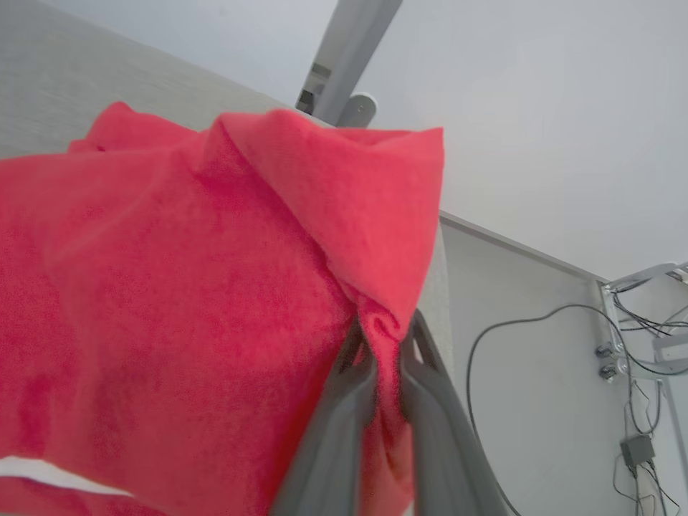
Judging by depth only, is the spot at <624, 276> nearer to the viewer than the spot at <527, 21>? (yes/no)

No.

What's the distance to the spot at <671, 199> from the camera position?

0.740 m.

Which has the lower depth value, the spot at <488, 292> or the spot at <331, 99>?

The spot at <331, 99>.

How far is the spot at <584, 475> from me, looking through this camera?

0.785 m.

